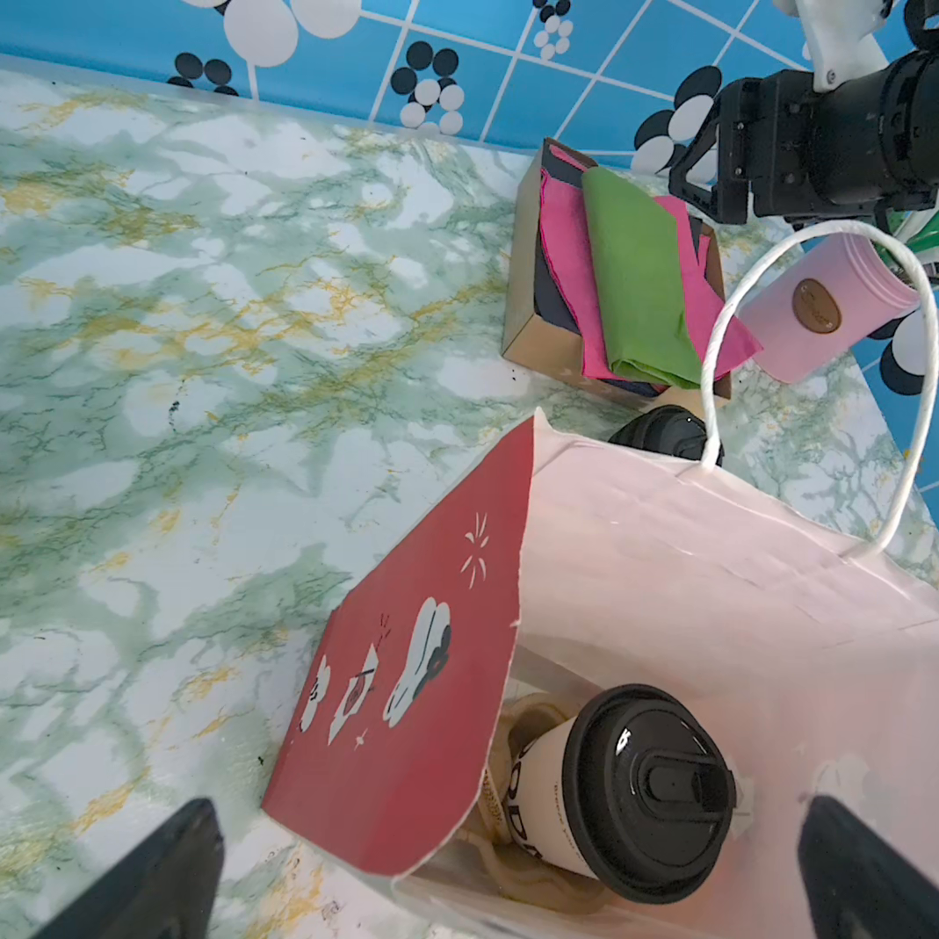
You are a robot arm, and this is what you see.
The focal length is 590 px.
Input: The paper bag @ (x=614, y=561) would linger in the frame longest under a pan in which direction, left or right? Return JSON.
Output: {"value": "right"}
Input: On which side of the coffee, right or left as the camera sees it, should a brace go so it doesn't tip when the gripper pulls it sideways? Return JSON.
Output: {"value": "left"}
